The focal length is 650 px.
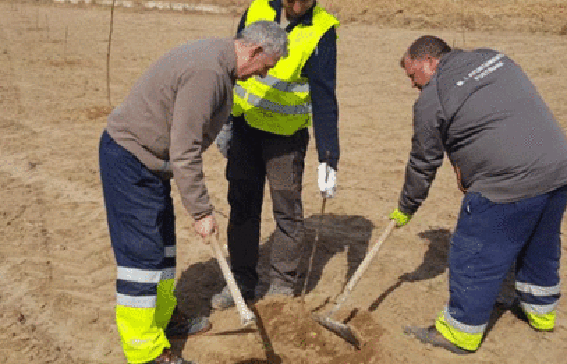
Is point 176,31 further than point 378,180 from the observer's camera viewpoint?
Yes

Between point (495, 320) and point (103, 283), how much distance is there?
273 centimetres

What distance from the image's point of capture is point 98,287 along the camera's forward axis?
4.59m

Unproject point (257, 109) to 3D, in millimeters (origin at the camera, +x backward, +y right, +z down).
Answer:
(-3885, -159, -435)

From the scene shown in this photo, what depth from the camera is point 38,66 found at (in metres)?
12.8

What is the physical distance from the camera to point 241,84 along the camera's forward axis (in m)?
3.91

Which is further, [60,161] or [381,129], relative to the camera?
[381,129]

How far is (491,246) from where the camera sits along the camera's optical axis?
12.1 feet

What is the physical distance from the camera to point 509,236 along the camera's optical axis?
12.0 ft

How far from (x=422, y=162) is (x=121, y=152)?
171 centimetres

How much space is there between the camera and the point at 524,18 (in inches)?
869

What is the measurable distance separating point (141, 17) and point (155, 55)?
10785mm

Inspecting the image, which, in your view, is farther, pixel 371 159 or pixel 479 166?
pixel 371 159

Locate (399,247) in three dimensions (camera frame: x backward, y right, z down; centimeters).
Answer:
(-552, 98, 55)

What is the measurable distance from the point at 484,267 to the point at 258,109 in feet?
5.26

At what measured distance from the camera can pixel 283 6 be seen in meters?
3.81

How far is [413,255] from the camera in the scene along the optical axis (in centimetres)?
537

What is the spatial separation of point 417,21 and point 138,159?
69.4 feet

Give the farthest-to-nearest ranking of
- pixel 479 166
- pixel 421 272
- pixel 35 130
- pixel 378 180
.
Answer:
pixel 35 130, pixel 378 180, pixel 421 272, pixel 479 166

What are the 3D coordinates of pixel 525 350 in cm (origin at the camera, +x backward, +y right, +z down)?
(-402, 150, 104)

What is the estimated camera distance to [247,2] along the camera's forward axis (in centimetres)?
3034

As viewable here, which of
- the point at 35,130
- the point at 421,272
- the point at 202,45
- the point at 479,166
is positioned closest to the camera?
the point at 202,45

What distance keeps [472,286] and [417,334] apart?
56 cm
